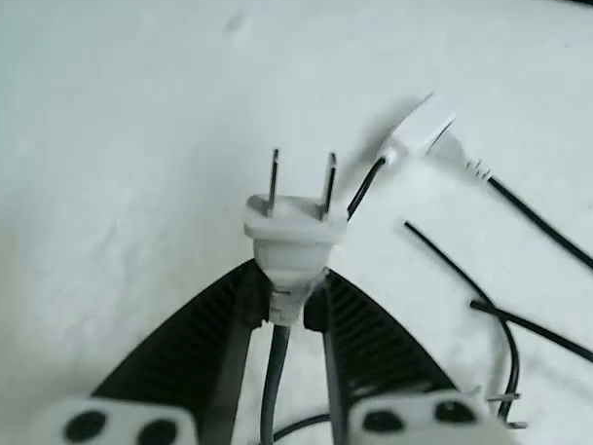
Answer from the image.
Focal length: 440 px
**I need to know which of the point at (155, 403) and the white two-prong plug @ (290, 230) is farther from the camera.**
Between the point at (155, 403) and the white two-prong plug @ (290, 230), the object deeper in the scene is the white two-prong plug @ (290, 230).

